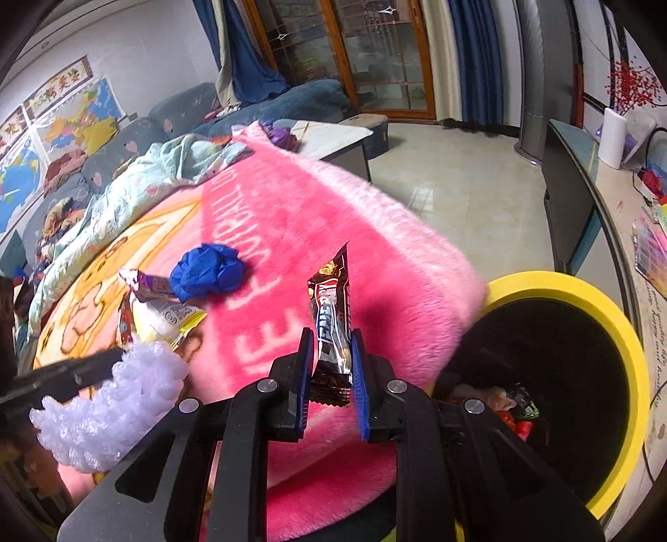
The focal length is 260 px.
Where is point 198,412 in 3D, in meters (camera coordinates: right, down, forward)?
(-0.041, 0.042, 0.062)

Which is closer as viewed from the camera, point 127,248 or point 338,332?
point 338,332

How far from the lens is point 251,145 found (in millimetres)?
503

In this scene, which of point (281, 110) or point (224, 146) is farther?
point (281, 110)

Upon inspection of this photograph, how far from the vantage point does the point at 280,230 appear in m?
0.258

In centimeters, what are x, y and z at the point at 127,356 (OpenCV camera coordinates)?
(-13.9, 5.6, 12.7)

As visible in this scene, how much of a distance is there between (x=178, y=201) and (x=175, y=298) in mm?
310

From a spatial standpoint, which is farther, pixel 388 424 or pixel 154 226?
pixel 154 226

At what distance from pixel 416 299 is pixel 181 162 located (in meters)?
0.504

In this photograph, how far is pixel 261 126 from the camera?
0.663 meters

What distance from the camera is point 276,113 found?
1.422m

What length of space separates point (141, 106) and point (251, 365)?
3.321 metres

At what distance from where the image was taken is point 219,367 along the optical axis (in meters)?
0.166

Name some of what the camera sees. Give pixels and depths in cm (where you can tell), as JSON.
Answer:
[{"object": "yellow-rimmed bin", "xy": [625, 334]}, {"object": "purple wrapper", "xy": [145, 286], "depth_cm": 17.6}, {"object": "pink blanket", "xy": [375, 259], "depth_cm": 19.5}, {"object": "dark snack wrapper", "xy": [331, 317], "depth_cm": 11.6}]

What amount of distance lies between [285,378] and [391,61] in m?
2.522

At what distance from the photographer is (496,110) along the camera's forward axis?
1.291 metres

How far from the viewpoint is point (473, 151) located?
4.455ft

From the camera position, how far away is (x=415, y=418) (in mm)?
62
